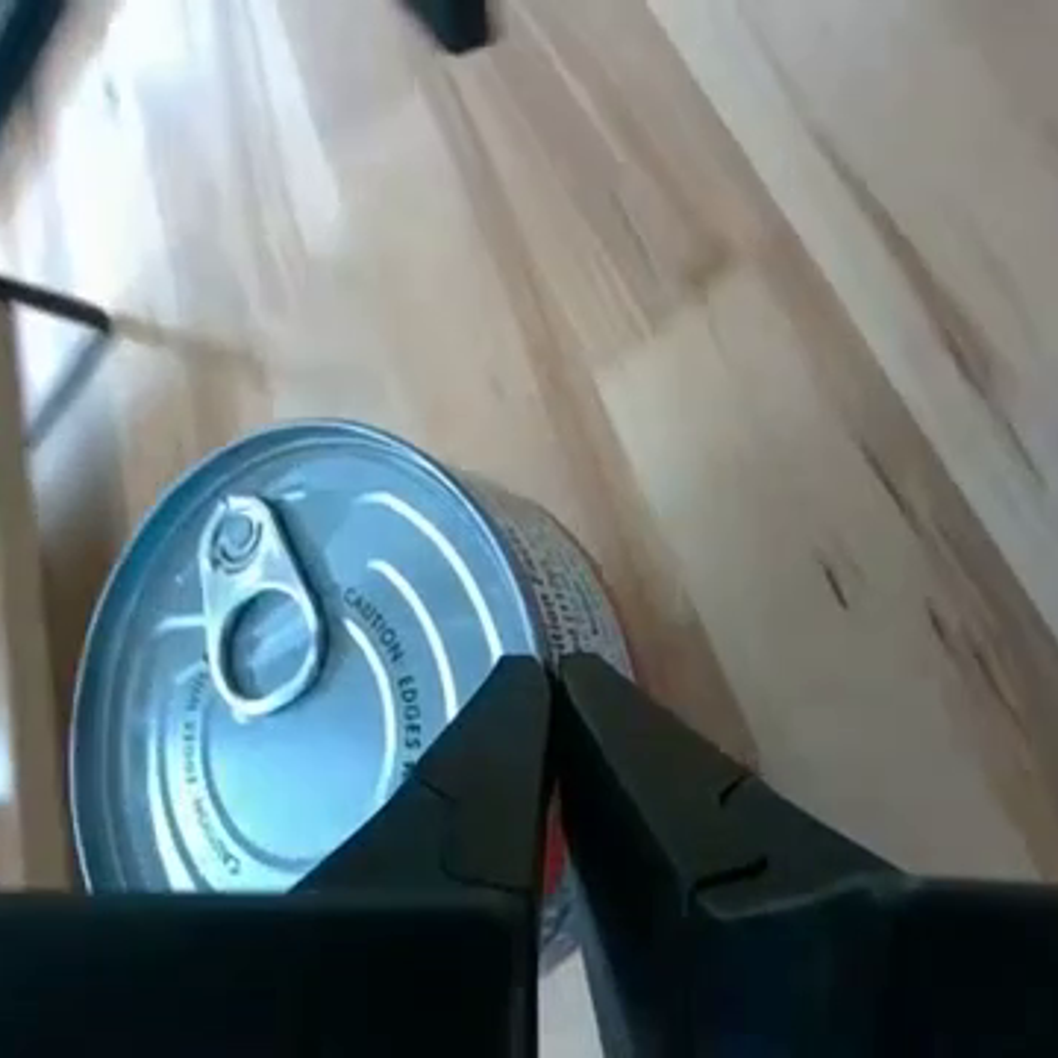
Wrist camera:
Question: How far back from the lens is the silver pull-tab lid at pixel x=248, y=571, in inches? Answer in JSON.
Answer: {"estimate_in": 5.4}

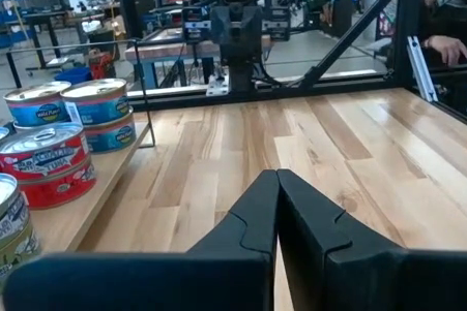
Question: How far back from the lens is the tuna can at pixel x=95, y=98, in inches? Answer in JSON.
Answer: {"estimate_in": 17.0}

